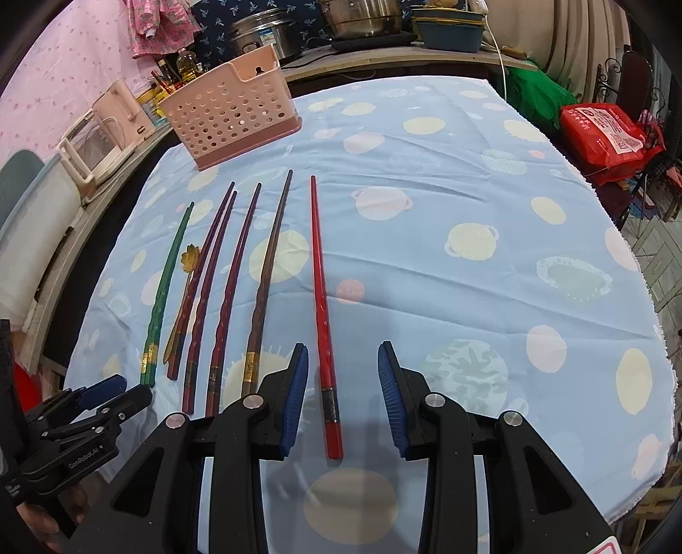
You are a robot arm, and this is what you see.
Check whether the distance from the camera to the spot at pixel x=342, y=271 exceeds 9 inches. (Y/N)
N
Which is closer to the camera if you compare the spot at pixel x=471, y=435 and the spot at pixel x=371, y=200?
The spot at pixel x=471, y=435
Distance, the spot at pixel x=243, y=375 to the spot at pixel x=206, y=142 (inches)?
13.9 inches
I want the one farther from the camera, the spot at pixel x=227, y=102 or the spot at pixel x=243, y=375.
The spot at pixel x=227, y=102
